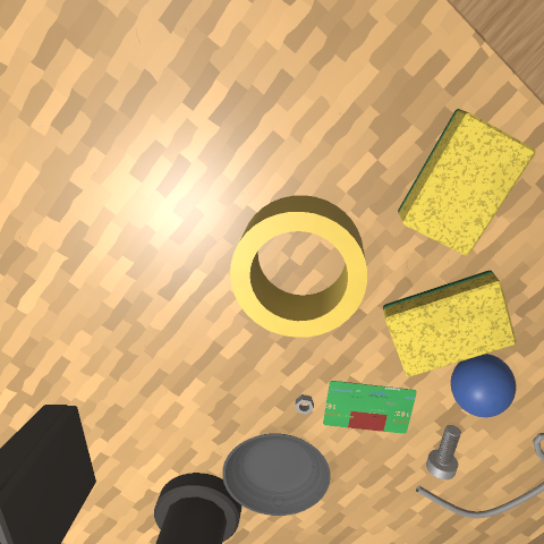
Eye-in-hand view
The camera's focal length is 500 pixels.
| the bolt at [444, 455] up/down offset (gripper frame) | 0.282 meters down |
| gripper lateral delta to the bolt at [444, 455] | 0.108 meters right |
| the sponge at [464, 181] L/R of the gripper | right |
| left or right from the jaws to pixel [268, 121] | left |
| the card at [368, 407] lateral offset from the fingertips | 0.034 meters right |
